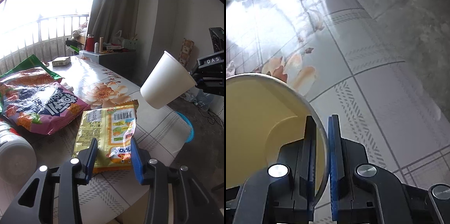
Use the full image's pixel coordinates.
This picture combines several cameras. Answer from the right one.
[INFO] the table near (x=358, y=67) to the white paper cup near (x=257, y=133) depth separation: 3.3 inches
[INFO] closest to lens, the spot at (x=442, y=196) or the spot at (x=384, y=145): the spot at (x=442, y=196)
[INFO] viewer distance to the spot at (x=321, y=27): 10.3 inches
